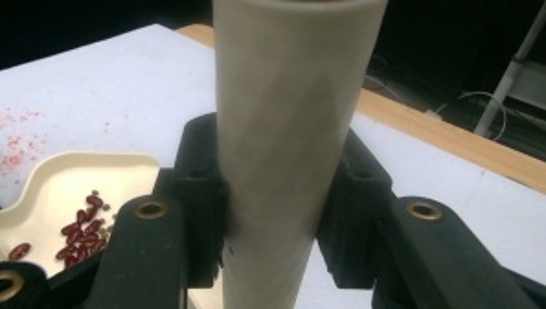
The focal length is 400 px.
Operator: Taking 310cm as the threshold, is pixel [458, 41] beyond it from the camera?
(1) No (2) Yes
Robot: (1) No
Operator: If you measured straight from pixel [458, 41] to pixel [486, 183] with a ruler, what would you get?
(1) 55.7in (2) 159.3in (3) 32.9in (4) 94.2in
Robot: (1) 55.7in
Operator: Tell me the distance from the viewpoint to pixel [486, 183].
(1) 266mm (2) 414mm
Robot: (2) 414mm
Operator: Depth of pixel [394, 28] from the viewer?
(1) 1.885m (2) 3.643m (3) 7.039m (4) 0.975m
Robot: (1) 1.885m
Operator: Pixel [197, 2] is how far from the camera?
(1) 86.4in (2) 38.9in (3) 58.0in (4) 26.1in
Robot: (3) 58.0in
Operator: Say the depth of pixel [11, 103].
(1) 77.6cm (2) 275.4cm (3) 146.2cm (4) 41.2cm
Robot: (4) 41.2cm
